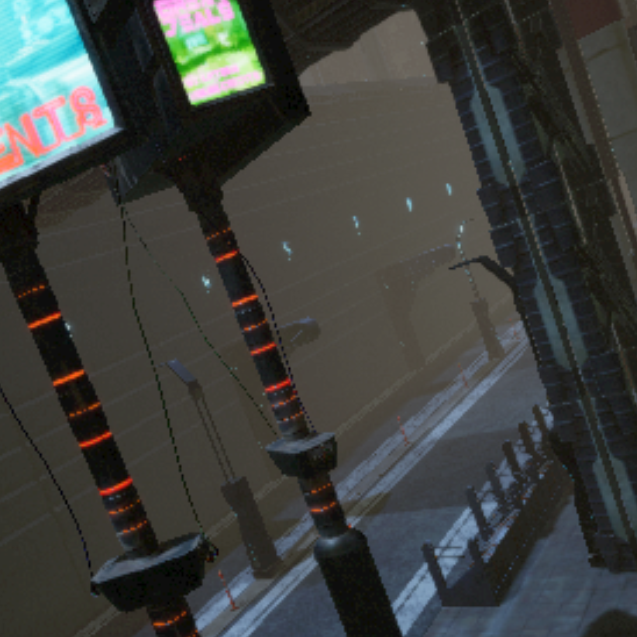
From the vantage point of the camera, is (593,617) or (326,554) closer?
(326,554)

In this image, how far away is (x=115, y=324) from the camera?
21771 mm

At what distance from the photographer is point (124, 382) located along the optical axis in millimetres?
21168

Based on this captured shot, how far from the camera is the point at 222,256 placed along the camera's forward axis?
7.30m

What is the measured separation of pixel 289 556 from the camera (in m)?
18.1

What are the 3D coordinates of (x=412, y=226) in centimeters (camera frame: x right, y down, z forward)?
(454, -454, 4092)

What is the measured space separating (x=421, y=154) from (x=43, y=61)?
130ft

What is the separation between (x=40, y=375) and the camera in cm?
1906

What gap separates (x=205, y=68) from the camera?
612 cm

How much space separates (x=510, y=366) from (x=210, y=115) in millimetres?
25353

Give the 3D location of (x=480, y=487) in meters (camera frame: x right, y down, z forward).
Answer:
(3.80, 4.18, 18.69)

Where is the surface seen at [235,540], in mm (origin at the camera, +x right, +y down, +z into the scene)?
(-2392, 6375, 20605)

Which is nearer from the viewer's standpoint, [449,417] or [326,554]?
[326,554]

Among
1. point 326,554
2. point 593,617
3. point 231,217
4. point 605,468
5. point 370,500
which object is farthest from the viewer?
point 231,217

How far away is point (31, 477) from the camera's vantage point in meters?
17.9

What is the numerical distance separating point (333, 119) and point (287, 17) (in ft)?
80.5

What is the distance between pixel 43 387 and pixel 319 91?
22961mm

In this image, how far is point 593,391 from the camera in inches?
488

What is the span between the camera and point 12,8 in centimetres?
459

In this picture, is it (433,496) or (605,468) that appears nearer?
(605,468)

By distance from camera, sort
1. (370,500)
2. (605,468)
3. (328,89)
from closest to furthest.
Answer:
(605,468) < (370,500) < (328,89)

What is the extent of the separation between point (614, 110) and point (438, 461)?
9.88m

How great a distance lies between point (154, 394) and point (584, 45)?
14.4 metres
